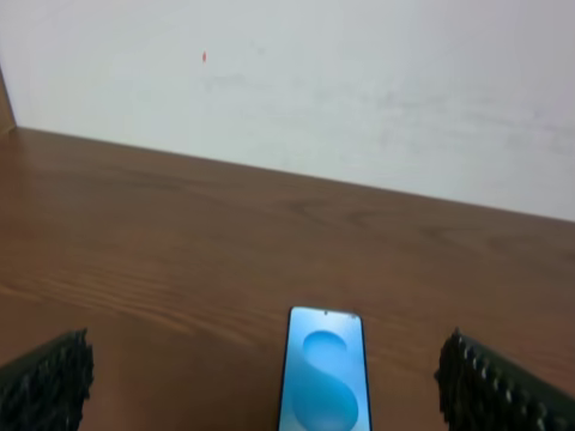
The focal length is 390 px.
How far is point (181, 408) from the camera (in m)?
0.314
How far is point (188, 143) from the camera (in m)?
0.657
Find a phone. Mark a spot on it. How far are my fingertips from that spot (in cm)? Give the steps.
Where the fingertips would meet: pixel (265, 353), depth ≈ 9.5 cm
Phone: pixel (326, 395), depth ≈ 32.5 cm
Ahead = object depth - fingertip depth = 32.5 - 9.5 = 23.0 cm
Right of the fingertips ≈ 4.9 cm
Down from the fingertips ≈ 11.7 cm
Straight-line distance = √(ahead² + right² + down²) = √(23.0² + 4.9² + 11.7²) = 26.3 cm
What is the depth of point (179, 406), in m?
0.314
